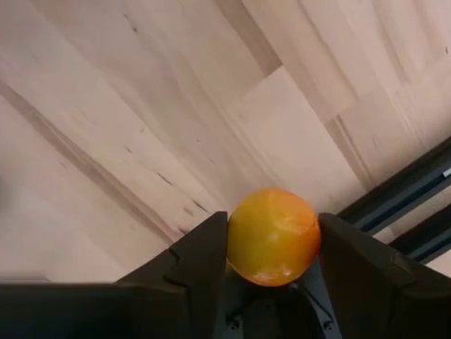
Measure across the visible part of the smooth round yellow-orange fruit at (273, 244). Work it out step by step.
Actual size ≈ 3.1 cm
Opposite edges: (273, 188), (273, 285)
Apparent size = 285 - 188 = 97 px
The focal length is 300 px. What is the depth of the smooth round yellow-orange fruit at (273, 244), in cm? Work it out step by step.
Depth = focal length × actual size / apparent size = 300 × 3.1 / 97 = 9.6 cm
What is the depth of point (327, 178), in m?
0.226
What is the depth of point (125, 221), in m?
0.221
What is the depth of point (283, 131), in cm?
20.7
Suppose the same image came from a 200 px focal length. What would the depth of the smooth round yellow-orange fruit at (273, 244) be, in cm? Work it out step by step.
Depth = focal length × actual size / apparent size = 200 × 3.1 / 97 = 6.4 cm
